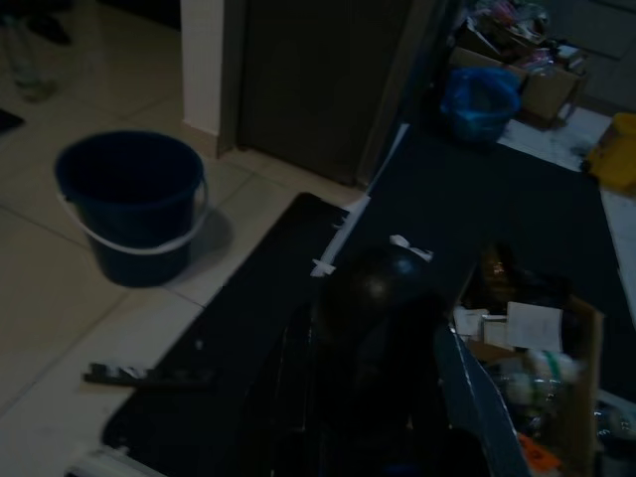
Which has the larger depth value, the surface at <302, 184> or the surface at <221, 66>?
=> The surface at <302, 184>
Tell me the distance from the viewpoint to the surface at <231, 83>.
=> 1112 millimeters
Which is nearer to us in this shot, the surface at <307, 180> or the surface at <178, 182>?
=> The surface at <178, 182>
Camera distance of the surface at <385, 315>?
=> 77 millimeters
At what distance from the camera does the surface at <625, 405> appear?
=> 868 millimeters
